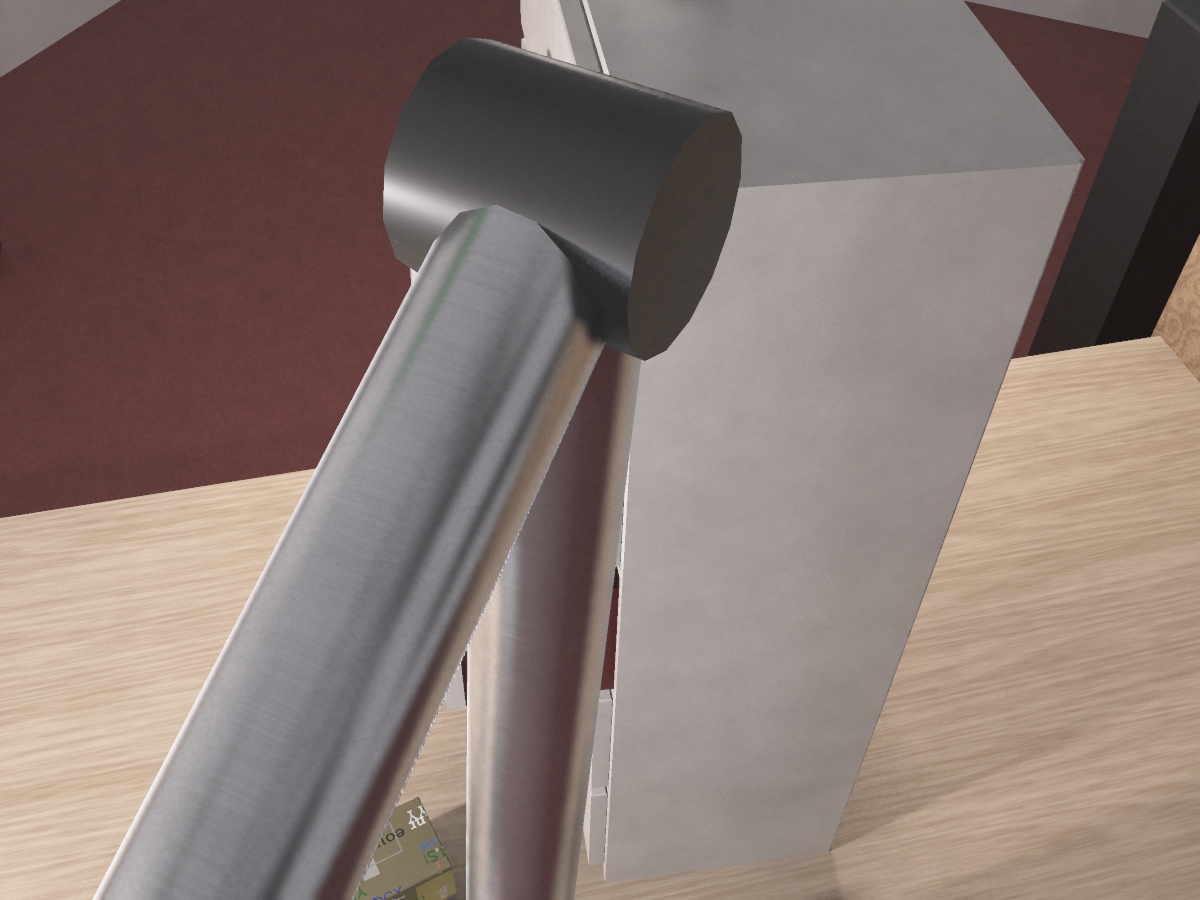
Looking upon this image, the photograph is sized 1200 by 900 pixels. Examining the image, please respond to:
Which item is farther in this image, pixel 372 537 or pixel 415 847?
pixel 415 847

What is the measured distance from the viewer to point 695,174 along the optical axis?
1.014 ft

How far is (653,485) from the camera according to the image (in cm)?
59.2

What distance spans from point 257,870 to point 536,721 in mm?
204

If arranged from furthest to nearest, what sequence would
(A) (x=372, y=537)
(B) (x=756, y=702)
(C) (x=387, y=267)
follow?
(C) (x=387, y=267), (B) (x=756, y=702), (A) (x=372, y=537)

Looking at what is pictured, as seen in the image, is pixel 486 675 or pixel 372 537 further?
pixel 486 675

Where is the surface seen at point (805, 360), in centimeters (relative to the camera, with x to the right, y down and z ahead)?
(9.4, -4.1, 54.4)

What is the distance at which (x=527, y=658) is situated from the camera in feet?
1.398

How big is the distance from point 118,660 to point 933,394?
799 millimetres

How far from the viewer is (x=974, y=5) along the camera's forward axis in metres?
3.599

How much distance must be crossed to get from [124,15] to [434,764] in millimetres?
3140

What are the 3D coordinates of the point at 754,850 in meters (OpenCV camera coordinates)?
(0.121, 0.314, 0.929)

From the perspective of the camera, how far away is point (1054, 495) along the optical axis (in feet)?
4.011

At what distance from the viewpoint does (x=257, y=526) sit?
1172 mm

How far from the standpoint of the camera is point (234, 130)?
3.037 metres

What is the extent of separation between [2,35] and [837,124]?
3293 mm

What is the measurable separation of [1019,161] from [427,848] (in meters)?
0.637

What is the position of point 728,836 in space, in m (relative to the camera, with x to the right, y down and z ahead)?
(0.098, 0.295, 0.903)

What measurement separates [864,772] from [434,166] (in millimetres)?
818

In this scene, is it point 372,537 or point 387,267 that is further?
point 387,267

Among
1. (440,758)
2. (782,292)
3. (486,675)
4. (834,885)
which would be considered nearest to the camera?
(486,675)

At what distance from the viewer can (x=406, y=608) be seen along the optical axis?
273mm

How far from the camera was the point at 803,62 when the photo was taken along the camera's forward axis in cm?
53.9
